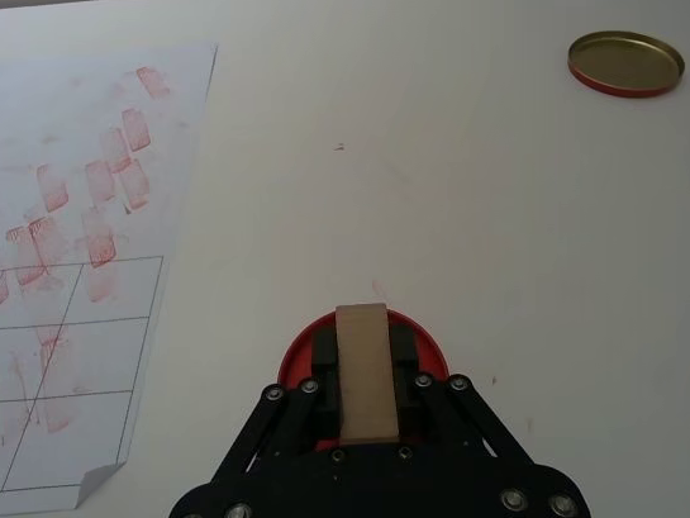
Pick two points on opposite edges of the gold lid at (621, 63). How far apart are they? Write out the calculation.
Actual size ≈ 6.7 cm
Edges: (568, 50), (681, 78)
Apparent size = √((681 − 568)² + (78 − 50)²) = 116 px
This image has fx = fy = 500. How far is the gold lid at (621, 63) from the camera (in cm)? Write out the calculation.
Depth = focal length × actual size ÷ apparent size = 500 × 6.7 ÷ 116 = 28.9 cm
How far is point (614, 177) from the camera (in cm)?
25.9
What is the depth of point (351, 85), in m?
0.311
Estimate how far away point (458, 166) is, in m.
0.270
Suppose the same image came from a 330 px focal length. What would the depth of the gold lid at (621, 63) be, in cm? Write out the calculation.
Depth = focal length × actual size ÷ apparent size = 330 × 6.7 ÷ 116 = 19.1 cm
